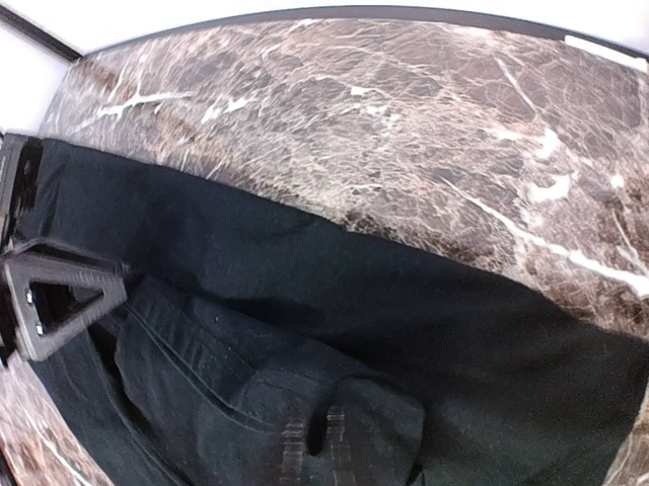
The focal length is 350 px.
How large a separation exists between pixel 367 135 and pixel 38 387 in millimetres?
457

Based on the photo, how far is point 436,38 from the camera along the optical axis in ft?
0.61

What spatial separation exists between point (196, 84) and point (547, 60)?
27.2 cm

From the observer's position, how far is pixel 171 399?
194 mm

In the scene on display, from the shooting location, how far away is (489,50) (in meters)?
0.17

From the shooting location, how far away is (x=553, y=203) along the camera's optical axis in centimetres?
14.3

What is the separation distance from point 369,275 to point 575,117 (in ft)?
0.47

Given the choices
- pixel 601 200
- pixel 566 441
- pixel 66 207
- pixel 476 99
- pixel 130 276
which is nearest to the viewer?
pixel 566 441

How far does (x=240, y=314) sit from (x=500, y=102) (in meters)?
0.19

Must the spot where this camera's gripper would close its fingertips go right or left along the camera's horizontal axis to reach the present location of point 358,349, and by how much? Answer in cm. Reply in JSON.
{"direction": "right", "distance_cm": 2.0}

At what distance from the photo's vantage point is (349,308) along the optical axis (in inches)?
6.60

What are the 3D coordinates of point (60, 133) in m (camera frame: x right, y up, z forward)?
(-0.383, 0.166, 0.406)

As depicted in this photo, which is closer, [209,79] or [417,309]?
[417,309]

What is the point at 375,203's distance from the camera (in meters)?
0.18

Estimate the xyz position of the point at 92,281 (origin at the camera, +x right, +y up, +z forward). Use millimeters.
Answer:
(-136, -23, 181)

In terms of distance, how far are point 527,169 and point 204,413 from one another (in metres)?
0.22

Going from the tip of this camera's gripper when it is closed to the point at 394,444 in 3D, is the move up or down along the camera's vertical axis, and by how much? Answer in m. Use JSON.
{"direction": "down", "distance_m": 0.040}

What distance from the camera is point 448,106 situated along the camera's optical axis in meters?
0.18

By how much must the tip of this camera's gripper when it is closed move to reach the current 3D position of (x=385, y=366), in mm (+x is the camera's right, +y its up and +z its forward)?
(33, -6, 61)

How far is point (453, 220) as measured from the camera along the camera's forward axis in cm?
16.4

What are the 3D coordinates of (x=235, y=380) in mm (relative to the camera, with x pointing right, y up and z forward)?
(-44, -75, 177)

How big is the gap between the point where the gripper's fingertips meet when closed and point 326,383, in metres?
0.07

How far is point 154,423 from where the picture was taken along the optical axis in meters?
0.20

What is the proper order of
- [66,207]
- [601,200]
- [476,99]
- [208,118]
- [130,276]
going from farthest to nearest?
[66,207], [208,118], [130,276], [476,99], [601,200]

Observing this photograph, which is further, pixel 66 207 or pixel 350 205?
pixel 66 207

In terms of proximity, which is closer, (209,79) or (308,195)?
(308,195)

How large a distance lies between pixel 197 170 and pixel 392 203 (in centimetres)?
14.9
